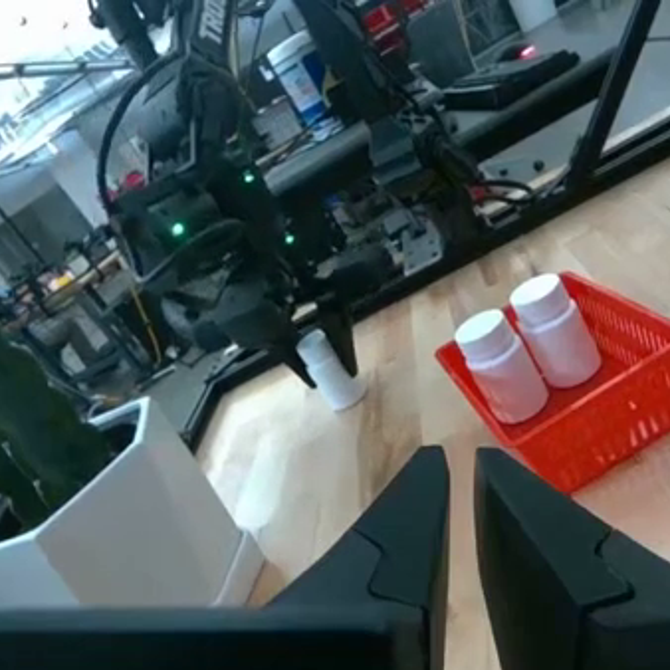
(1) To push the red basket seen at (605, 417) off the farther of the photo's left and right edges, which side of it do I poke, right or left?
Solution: right
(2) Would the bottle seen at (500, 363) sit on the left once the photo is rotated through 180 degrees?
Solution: yes
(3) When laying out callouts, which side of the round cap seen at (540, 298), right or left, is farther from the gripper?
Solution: right
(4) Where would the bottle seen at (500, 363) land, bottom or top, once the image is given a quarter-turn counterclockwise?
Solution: top
